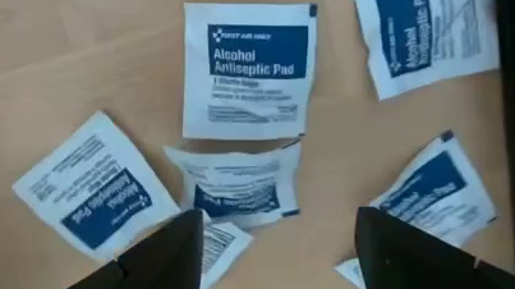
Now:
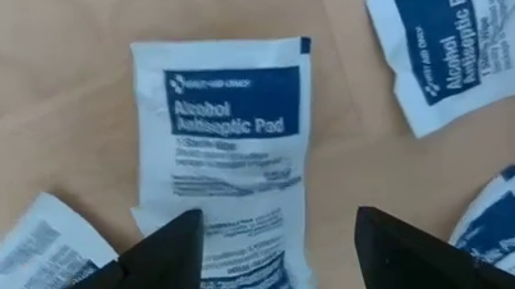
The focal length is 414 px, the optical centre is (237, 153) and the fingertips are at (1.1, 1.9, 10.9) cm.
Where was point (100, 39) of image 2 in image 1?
out of view
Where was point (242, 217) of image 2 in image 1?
[257, 138]
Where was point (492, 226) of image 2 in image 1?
[430, 176]
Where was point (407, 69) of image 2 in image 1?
[378, 48]
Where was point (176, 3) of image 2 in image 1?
out of view
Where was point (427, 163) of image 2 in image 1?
[386, 121]
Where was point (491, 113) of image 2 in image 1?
[436, 88]
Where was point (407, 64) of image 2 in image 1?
[379, 45]
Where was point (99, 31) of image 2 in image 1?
out of view
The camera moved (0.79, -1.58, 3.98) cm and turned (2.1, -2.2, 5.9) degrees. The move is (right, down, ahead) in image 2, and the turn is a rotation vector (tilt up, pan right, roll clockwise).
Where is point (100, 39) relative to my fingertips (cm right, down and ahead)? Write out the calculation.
Same point in image 1: out of view, so can't triangulate
Depth ~ 10.7 cm
Right of the camera = (x - centre x) * depth / focal length = (100 - 237) * 10.7 / 414 = -3.5 cm
Down from the camera = (y - centre y) * depth / focal length = (39 - 153) * 10.7 / 414 = -2.9 cm
From the fingertips = (right, down, depth) - fingertips = (-3.5, -2.9, 10.7) - (1.1, 1.9, 10.9) = (-4.6, -4.8, -0.2) cm
Would closing now pinch that exact spot? no
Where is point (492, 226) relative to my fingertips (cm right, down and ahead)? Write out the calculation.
Same point in image 1: (430, 176)
Lens distortion: small
Corrected for the turn = (430, 176) rotated by (-2.1, 2.2, -5.9) degrees = (452, 171)
Shift in y = 171 - 226 = -55 px
Pixels from centre = 171 - 153 = 18 px
Depth = (focal length * move down - pixels from centre * move ahead) / shift = (414 * (-1.58) - 18 * 3.98) / (-55) = (-654.12 - 71.64) / (-55) = -725.76 / (-55) = 13.2 cm
Right of the camera = (x - centre x) * depth / focal length = (492 - 237) * 13.2 / 414 = 8.1 cm
Down from the camera = (y - centre y) * depth / focal length = (226 - 153) * 13.2 / 414 = 2.3 cm
From the fingertips = (right, down, depth) - fingertips = (8.1, 2.3, 13.2) - (1.1, 1.9, 10.9) = (7.0, 0.4, 2.3) cm
Would closing now pinch that exact spot? no
